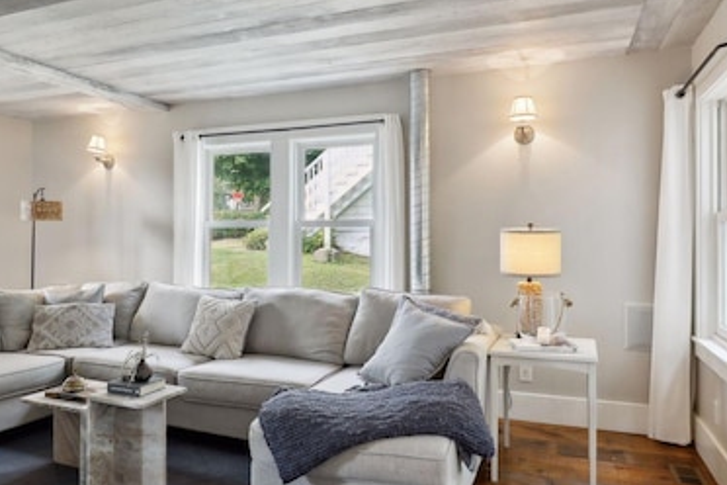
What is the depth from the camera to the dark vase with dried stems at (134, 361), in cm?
288.5
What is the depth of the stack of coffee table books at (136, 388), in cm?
278.0
